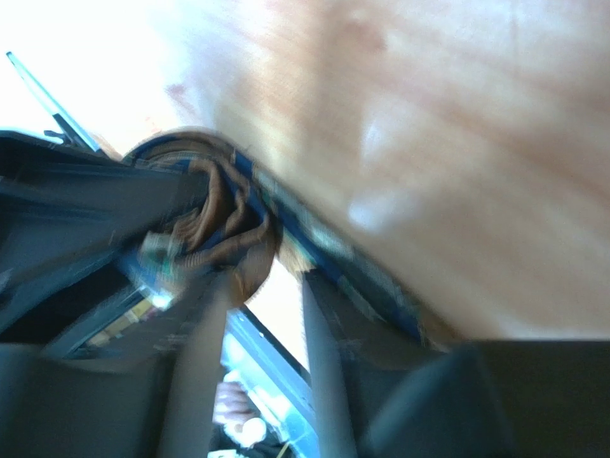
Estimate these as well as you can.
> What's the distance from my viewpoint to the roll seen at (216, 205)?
14.0cm.
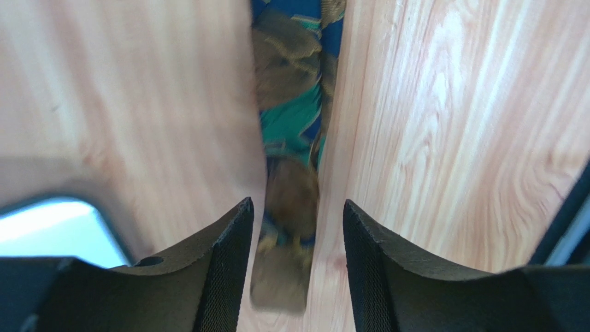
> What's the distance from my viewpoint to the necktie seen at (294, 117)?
13.5cm.
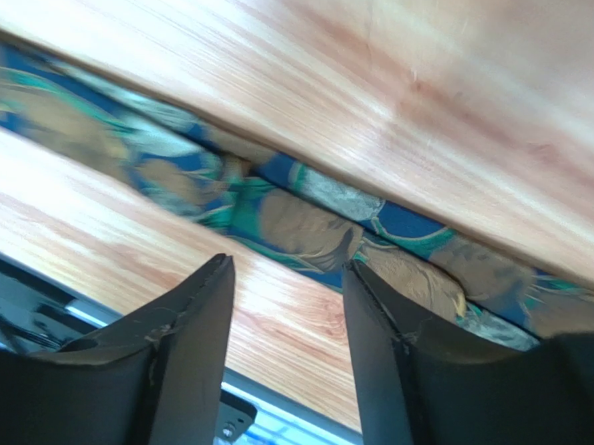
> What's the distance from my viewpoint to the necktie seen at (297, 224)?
21.1cm.
